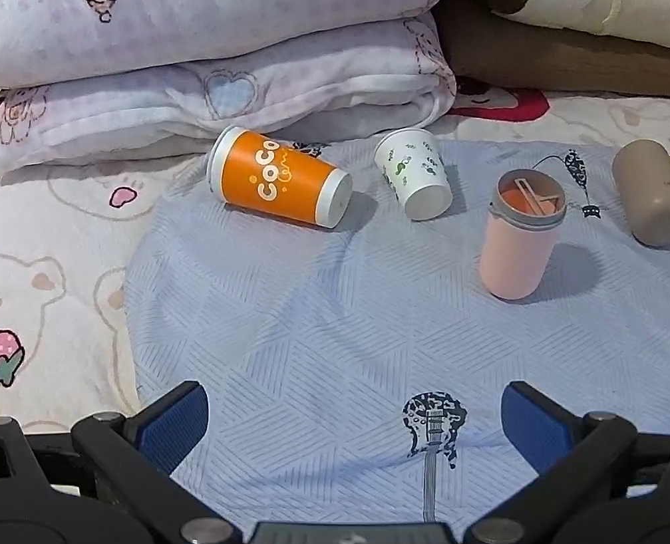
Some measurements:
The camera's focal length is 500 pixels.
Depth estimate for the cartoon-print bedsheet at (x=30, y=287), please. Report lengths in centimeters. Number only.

48.8

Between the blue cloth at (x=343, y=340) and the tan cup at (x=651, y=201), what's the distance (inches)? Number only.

13.0

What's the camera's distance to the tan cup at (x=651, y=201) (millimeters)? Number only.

417

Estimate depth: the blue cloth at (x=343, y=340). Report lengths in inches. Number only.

16.3

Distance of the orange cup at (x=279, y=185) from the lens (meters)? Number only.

0.465

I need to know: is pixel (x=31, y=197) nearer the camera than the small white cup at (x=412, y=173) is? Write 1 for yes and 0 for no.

0

